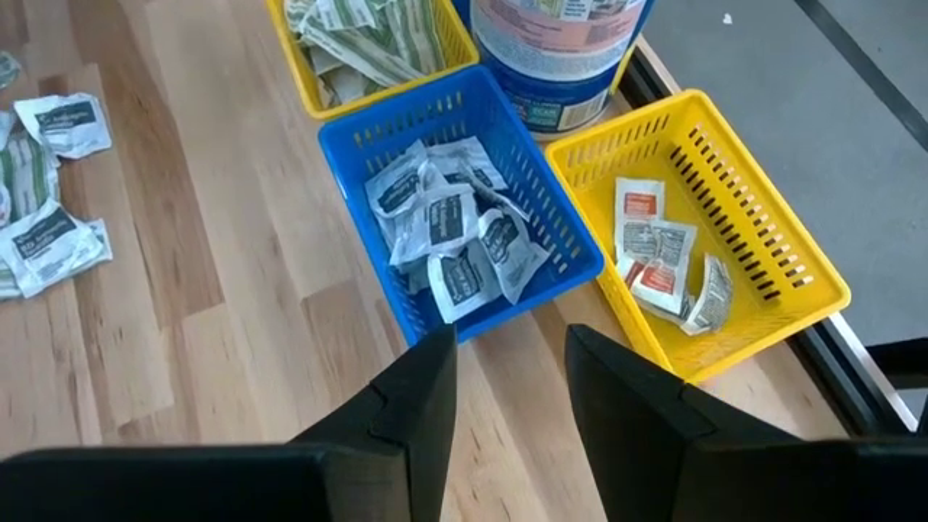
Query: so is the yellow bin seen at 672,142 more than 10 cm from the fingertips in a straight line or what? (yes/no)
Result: Yes
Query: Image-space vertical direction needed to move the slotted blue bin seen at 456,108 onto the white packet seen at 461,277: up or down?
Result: Down
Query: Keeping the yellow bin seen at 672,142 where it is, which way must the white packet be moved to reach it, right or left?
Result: Right
